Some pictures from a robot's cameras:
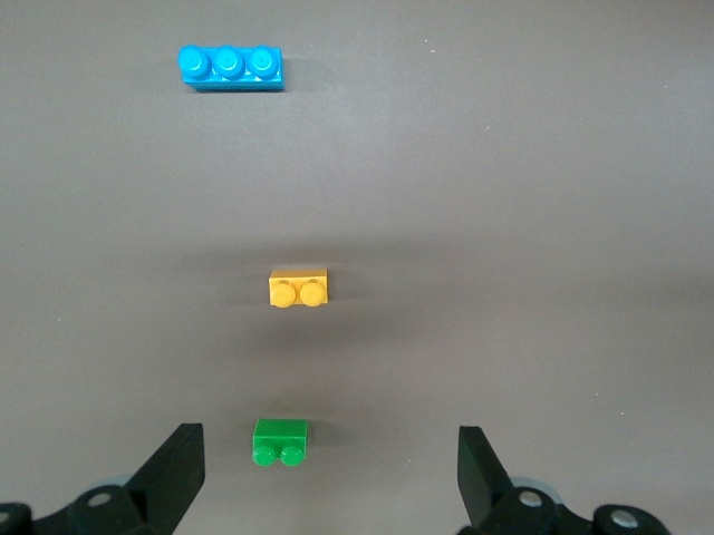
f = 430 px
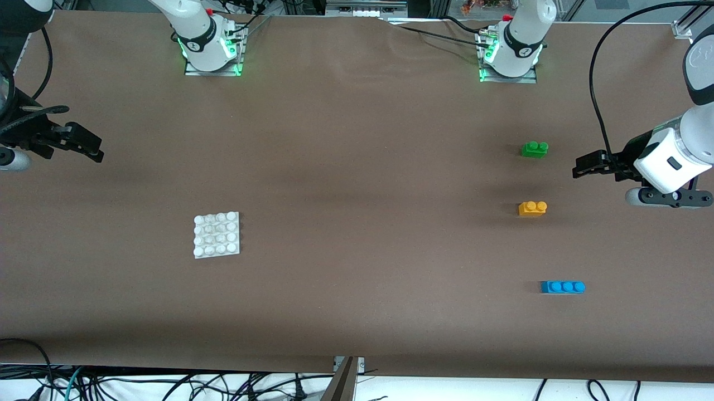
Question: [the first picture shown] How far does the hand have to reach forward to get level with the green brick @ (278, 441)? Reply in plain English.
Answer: The green brick @ (278, 441) is 13.1 in ahead.

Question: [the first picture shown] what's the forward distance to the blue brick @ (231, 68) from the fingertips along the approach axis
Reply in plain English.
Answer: Roughly 10.2 in.

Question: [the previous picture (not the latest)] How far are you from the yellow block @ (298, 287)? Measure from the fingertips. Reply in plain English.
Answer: I estimate 12.3 in.

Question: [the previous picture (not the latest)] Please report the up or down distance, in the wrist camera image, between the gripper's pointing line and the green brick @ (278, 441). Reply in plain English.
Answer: Moving 6.6 in down aligns it.

